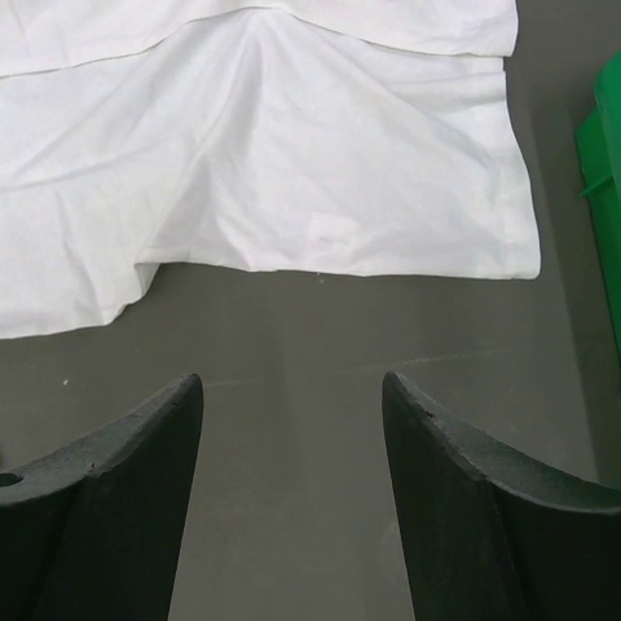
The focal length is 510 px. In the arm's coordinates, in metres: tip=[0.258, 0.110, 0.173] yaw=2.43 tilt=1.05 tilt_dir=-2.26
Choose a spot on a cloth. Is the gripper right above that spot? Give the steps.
Cloth: pixel (80, 145)
Going straight down, the gripper lands at: (306, 396)
Error right in the picture ≈ -0.146 m
Error up in the picture ≈ 0.160 m
Picture right, in the arm's axes = (cos(yaw), sin(yaw)) = (cos(2.43), sin(2.43)) = (-0.757, 0.653)
Picture up, in the arm's axes = (-sin(yaw), cos(yaw)) = (-0.653, -0.757)
Move = error right × picture right + error up × picture up = -0.146 × (-0.757, 0.653) + 0.160 × (-0.653, -0.757) = (0.006, -0.216) m
Target = tip + move = (0.258, 0.110) + (0.006, -0.216) = (0.264, -0.106) m
Distance to move = √(0.006² + (-0.216)²) = 0.216 m
Lined up (within 0.02 m)? 0.216 ≥ 0.02, so no
